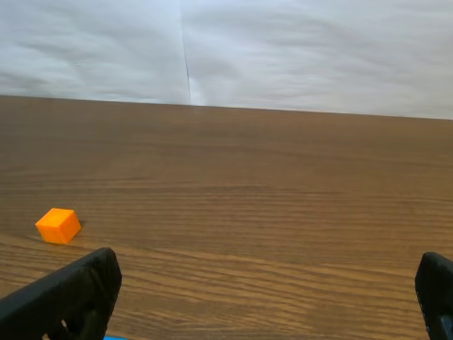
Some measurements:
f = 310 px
> Sideways move to line up with the small orange cube, please. I need it in centimeters. Tell me briefly.
Best guess: 22.0 centimeters to the left.
> What is the projected distance from the fingertips to the small orange cube along the approach direction (centimeters)? Tell me briefly.
17.8 centimeters ahead.
